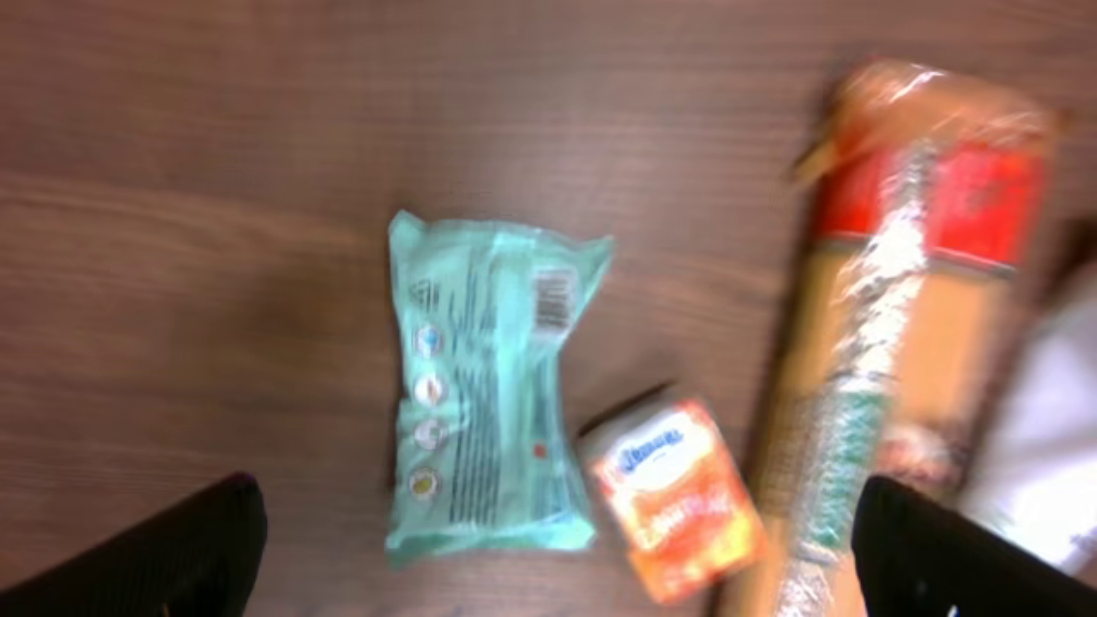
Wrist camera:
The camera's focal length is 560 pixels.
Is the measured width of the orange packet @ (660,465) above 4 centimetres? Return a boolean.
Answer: true
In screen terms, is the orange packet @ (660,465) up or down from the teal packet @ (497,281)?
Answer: down
